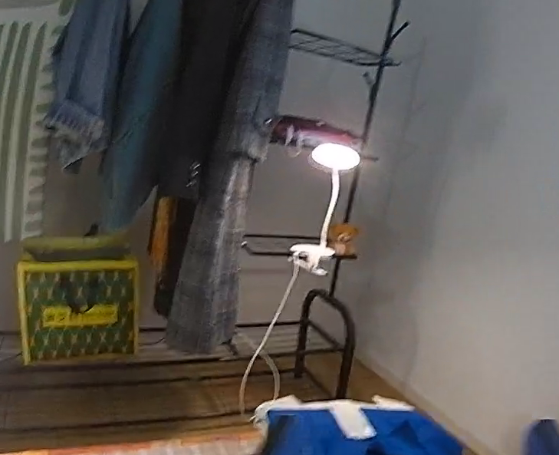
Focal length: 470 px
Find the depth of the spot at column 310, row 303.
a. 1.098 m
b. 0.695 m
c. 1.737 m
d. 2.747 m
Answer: c
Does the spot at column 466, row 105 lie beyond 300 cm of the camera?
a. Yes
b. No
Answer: b
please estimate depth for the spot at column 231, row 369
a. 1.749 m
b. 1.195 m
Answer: a
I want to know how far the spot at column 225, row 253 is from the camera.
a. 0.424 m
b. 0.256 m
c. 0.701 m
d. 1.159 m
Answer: d
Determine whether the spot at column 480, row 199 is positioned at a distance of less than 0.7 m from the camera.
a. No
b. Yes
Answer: a
